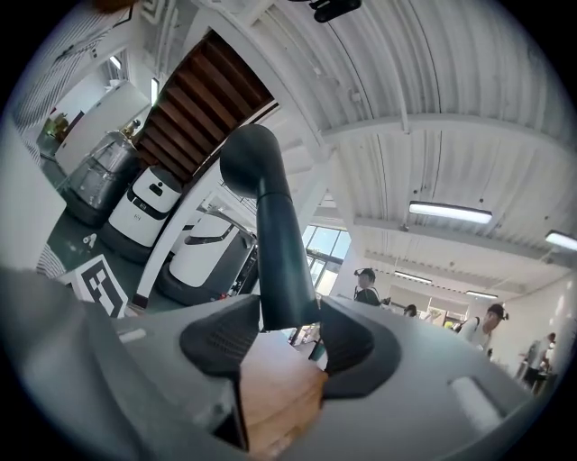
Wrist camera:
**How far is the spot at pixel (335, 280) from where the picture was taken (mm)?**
6103 mm.

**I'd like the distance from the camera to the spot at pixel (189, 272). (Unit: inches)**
44.0 in.

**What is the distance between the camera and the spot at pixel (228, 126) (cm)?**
153.5 cm.

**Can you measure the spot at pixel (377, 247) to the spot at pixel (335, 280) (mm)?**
3223 mm.

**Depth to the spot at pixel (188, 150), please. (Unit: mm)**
1744 mm.

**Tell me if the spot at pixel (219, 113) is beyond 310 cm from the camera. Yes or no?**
No.

